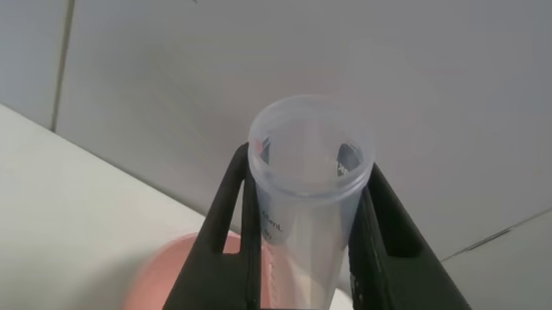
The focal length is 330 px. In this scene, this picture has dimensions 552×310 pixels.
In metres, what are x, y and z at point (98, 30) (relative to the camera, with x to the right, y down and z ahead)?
(-0.132, -0.092, 0.241)

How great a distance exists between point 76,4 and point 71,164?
0.479ft

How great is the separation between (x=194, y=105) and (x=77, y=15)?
10.3cm

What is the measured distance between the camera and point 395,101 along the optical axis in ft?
0.767

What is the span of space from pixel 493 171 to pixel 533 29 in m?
0.109

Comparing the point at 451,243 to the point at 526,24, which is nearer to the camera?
the point at 526,24

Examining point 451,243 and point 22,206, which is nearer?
point 22,206

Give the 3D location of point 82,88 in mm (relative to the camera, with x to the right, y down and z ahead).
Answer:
(-165, -57, 276)

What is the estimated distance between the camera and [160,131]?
28.9cm

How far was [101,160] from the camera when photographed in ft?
1.059

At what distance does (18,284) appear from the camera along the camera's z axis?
22.7 cm

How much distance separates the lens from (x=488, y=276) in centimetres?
33.0

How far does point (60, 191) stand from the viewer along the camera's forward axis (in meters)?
0.283

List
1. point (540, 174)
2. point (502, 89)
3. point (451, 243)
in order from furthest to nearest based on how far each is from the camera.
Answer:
1. point (451, 243)
2. point (540, 174)
3. point (502, 89)

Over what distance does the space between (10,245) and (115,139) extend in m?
0.117

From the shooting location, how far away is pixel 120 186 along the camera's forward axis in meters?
0.316

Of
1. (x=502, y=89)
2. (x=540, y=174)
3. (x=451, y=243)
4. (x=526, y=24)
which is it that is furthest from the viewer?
(x=451, y=243)

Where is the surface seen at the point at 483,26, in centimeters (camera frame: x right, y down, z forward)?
(12.4, -7.7, 19.5)

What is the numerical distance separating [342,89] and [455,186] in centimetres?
13.1

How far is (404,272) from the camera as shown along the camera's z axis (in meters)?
0.070

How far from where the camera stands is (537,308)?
34.7cm

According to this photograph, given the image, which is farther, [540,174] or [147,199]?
[147,199]

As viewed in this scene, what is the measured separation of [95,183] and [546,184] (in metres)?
0.388
